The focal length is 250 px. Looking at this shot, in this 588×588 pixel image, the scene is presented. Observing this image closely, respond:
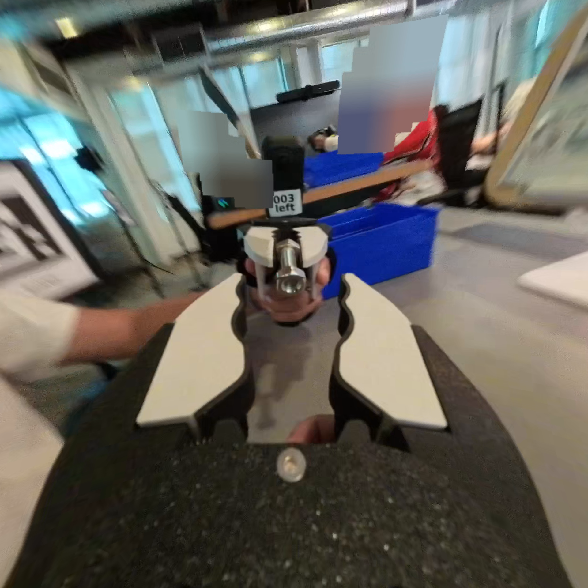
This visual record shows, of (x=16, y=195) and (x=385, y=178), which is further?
(x=385, y=178)

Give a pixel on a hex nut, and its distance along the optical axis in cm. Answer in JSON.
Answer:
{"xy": [289, 281], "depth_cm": 14.6}

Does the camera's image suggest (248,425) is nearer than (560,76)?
Yes

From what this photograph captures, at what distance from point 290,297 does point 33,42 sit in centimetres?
524.6

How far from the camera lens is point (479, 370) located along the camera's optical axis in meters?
0.237

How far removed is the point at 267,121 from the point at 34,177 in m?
3.583

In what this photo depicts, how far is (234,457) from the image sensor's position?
5.0 centimetres

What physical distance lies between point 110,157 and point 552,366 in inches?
216.76

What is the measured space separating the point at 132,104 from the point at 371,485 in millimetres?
5706

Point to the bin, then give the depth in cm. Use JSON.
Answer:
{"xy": [382, 242], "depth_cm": 40.4}

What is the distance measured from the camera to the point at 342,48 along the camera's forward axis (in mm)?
4114

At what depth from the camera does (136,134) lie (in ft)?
13.695

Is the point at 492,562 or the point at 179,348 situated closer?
the point at 492,562

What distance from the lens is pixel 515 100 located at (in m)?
2.605

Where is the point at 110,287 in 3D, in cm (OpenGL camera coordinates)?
(-292.5, 11.0, -392.3)

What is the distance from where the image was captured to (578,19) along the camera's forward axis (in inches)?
10.98

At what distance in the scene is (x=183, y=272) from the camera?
3.966 metres

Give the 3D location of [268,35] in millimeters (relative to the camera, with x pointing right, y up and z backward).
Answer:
(-354, 3616, -3457)

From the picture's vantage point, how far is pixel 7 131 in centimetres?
332.2

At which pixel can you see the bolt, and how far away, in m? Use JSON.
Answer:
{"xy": [288, 264], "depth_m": 0.153}
